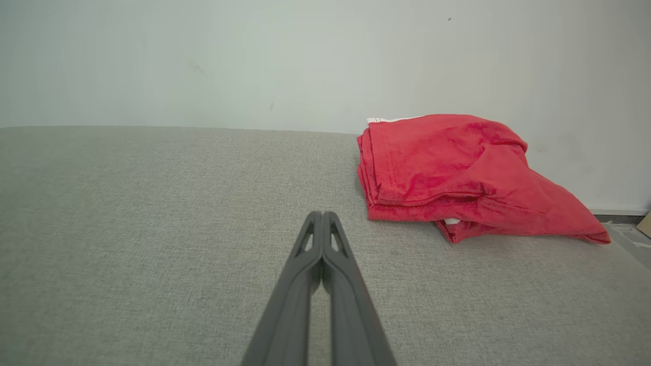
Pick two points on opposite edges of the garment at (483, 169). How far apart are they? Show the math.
Actual span: about 11.2 cm
Edge pixels: (483, 234), (484, 119)
Apparent span = sqrt((484 - 483)^2 + (234 - 119)^2) = 115 px
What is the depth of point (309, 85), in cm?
57.6
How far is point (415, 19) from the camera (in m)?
0.507
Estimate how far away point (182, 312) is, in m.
0.163
